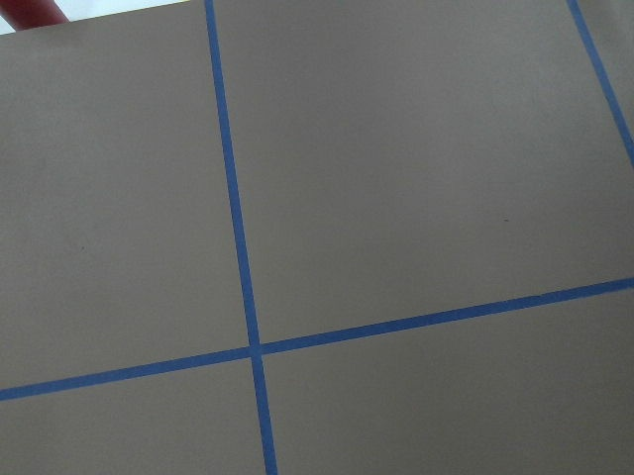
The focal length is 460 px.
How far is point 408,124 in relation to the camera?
47.7 centimetres

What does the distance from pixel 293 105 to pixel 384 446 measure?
1.127ft

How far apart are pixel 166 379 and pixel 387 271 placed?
22.7 cm

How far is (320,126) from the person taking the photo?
479 mm

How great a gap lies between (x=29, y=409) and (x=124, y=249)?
16.6 centimetres

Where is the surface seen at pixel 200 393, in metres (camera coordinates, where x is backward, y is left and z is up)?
(-0.417, 0.106, -0.139)

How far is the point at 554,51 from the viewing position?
493 millimetres

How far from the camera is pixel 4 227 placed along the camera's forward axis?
46.2cm

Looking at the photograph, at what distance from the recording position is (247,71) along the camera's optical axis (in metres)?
0.497

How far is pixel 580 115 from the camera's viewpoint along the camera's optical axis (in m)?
0.474

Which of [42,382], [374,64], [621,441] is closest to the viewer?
[621,441]

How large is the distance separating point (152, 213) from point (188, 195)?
4.0 centimetres

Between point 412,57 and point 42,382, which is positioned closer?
point 42,382

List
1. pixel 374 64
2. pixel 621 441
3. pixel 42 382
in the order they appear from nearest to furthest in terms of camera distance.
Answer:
pixel 621 441 < pixel 42 382 < pixel 374 64

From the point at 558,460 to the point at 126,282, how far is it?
0.421 m

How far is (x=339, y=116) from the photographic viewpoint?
1.579 ft

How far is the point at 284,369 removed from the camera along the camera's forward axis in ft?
1.375

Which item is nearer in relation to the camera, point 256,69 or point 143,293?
point 143,293

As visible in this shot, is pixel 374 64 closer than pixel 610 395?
No

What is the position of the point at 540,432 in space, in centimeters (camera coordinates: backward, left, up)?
(-40.0, -19.4, -16.8)

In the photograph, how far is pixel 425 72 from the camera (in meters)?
0.491

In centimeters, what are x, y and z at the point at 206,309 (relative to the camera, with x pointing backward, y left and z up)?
(-43.5, 10.5, -6.5)

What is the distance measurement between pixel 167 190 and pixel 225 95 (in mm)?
120
